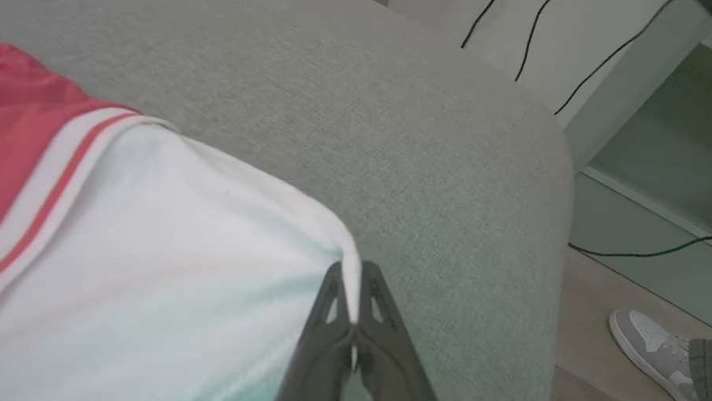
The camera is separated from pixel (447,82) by 319 mm.
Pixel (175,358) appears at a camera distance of 104 mm.
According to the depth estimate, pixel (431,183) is 228 mm from the camera.
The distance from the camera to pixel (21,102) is 150 mm.
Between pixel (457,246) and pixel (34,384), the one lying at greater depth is pixel (457,246).
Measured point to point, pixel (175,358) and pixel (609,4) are 845 mm apart.
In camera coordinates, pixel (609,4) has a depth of 680 mm.
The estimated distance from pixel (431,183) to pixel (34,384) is 196 mm.
